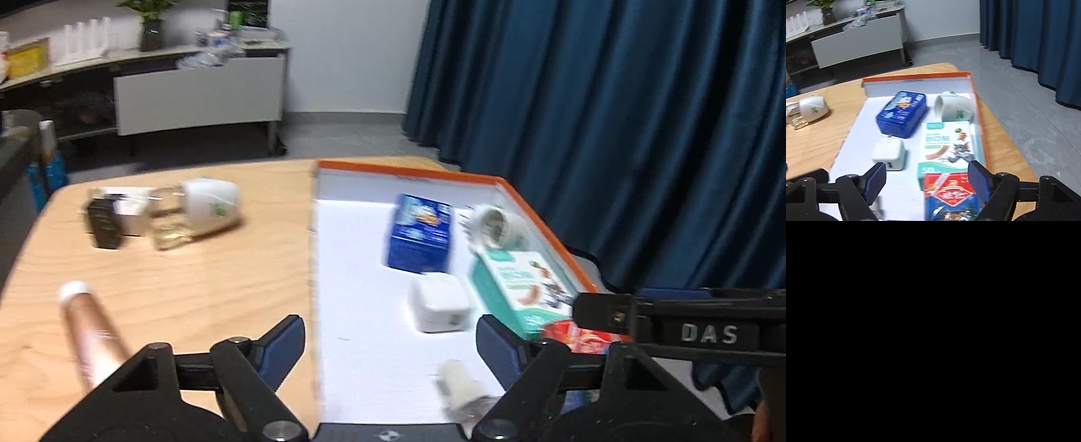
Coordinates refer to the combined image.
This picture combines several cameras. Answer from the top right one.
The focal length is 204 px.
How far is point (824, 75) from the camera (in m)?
1.55
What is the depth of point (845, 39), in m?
1.17
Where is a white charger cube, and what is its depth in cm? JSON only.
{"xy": [888, 153], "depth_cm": 26.1}
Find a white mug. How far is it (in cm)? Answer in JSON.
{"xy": [954, 107], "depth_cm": 30.6}
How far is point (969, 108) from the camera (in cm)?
31.7
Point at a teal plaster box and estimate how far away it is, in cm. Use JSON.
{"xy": [947, 146], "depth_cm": 25.7}
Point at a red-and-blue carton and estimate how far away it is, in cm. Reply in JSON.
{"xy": [949, 198], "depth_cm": 18.3}
